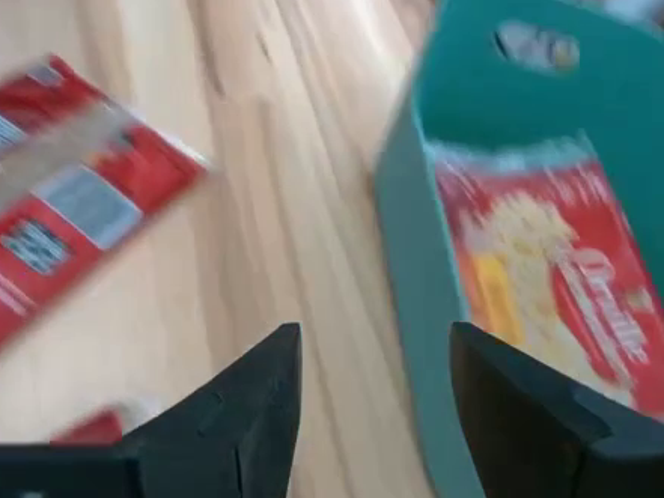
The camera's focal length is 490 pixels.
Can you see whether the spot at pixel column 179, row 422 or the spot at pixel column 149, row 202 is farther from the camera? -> the spot at pixel column 149, row 202
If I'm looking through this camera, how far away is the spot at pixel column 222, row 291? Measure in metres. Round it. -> 0.24 m
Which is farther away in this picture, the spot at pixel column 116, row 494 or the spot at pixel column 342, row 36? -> the spot at pixel column 342, row 36
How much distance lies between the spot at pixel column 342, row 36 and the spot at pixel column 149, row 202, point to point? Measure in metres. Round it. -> 0.22 m
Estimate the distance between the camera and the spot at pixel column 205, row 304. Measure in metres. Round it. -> 0.23 m
